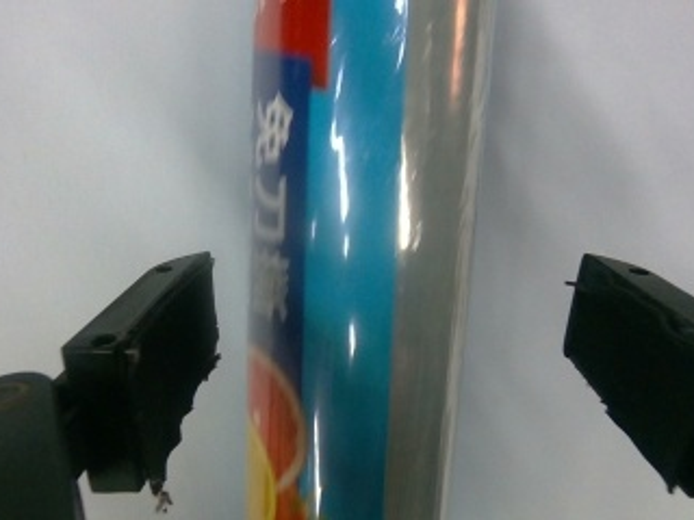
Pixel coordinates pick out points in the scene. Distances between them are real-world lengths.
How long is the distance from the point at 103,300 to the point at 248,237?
51 millimetres

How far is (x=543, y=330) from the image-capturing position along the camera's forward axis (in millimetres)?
180

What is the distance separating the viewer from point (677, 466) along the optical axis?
73 mm

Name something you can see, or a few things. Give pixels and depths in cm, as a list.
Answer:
- roll [369,261]: 9.1 cm

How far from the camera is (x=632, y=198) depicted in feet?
0.580

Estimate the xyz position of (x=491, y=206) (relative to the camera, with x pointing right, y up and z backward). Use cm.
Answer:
(5.1, 1.9, -16.9)

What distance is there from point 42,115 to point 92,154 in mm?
18

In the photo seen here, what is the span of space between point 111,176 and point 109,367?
0.335 ft

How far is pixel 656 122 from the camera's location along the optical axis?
173 millimetres

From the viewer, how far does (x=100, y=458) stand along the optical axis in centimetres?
6.8

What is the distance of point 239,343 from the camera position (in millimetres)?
162

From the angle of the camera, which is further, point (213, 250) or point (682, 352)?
point (213, 250)

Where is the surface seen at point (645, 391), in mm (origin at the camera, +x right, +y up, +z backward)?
(51, -22, -80)

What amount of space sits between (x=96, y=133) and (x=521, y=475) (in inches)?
7.85

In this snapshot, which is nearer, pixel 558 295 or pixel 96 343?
pixel 96 343

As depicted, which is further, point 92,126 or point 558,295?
point 558,295

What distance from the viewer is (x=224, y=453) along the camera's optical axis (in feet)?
0.552

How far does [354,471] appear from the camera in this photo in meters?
0.096
